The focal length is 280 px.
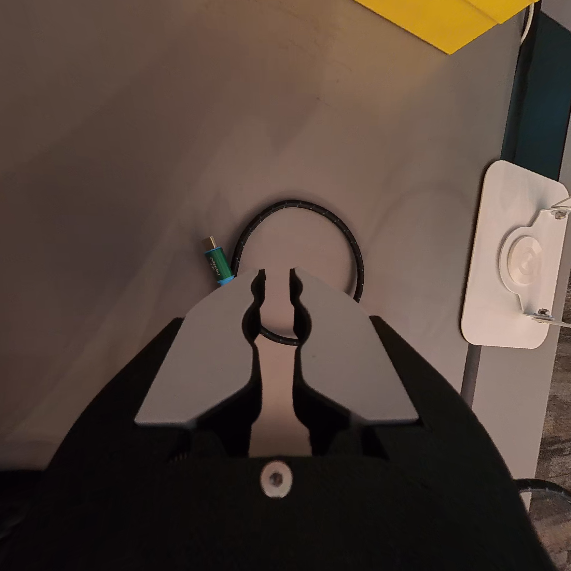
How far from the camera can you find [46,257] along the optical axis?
19.8cm

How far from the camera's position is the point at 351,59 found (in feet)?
0.876

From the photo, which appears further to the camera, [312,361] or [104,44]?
[104,44]

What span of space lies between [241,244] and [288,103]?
13.7 cm

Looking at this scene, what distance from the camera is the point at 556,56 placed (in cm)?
36.0

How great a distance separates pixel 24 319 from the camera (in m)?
0.196

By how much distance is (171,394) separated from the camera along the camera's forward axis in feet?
0.227

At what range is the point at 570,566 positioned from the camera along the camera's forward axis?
1.780m

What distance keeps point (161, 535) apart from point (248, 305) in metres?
0.067

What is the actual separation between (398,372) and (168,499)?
0.060 metres

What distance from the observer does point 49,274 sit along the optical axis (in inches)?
7.83

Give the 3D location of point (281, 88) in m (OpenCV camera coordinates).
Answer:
(-0.003, -0.175, 0.247)

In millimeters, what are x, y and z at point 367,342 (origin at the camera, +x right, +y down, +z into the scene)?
(26, 18, 86)

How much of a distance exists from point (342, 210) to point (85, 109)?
0.223 meters

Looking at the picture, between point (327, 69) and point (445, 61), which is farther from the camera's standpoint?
point (445, 61)

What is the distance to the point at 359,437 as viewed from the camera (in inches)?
2.37

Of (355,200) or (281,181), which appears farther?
(355,200)

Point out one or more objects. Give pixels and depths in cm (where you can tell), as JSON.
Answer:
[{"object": "looped black braided cable", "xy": [293, 202]}, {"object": "green plug", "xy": [217, 261], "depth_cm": 21.5}, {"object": "grey table", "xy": [95, 137], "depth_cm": 20.3}, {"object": "white mounting plate", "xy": [485, 278], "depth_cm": 34.2}]
